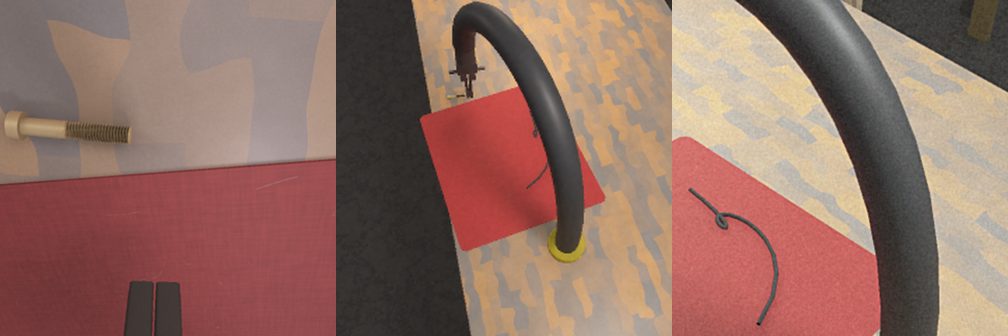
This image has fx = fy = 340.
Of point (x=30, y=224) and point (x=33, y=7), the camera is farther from point (x=30, y=224).
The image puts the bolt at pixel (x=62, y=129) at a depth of 14.0 centimeters.
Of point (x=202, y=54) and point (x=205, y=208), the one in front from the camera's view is point (x=202, y=54).
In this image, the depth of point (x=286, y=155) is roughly 15.4 centimeters.
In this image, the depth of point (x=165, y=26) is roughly 12.6 centimeters.
